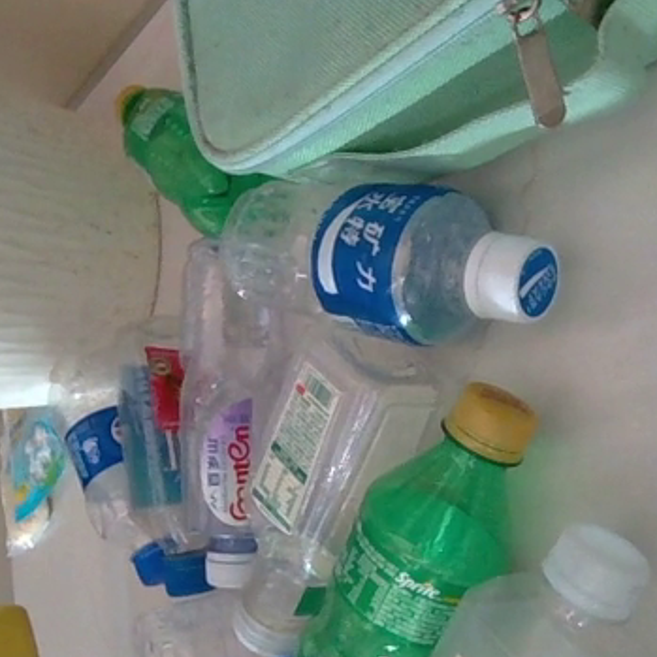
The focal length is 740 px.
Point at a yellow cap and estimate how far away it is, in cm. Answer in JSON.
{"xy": [490, 422], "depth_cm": 26.0}
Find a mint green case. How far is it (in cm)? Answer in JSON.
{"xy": [352, 51], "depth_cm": 24.7}
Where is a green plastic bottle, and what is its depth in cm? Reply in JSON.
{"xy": [432, 526], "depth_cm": 26.6}
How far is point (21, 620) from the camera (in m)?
0.09
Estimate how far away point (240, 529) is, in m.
0.37
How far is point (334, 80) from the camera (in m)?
0.25
